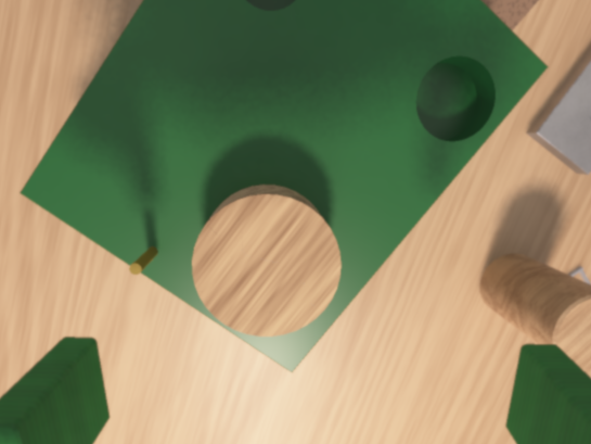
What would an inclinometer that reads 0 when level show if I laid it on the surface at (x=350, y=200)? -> Approximately 0°.
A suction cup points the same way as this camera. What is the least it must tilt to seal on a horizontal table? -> Approximately 12°.
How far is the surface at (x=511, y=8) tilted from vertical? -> Approximately 69°.
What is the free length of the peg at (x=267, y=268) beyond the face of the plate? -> Approximately 1 inch.
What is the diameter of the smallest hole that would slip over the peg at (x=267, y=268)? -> Approximately 2 inches.
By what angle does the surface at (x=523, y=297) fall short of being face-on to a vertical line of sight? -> Approximately 90°.
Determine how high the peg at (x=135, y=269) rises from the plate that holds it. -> Approximately 1 inch.
